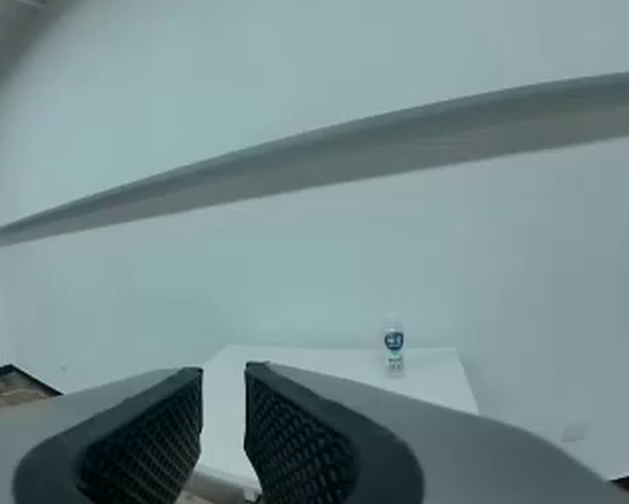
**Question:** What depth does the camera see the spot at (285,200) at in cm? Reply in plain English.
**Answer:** That's 112.2 centimeters.

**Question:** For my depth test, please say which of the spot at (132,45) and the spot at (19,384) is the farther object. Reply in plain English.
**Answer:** Farther: the spot at (19,384)

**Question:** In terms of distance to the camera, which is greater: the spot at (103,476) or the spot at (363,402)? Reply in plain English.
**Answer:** I think the spot at (363,402).

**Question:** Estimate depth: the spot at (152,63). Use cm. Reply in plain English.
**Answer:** Roughly 103.3 centimeters from the viewpoint.

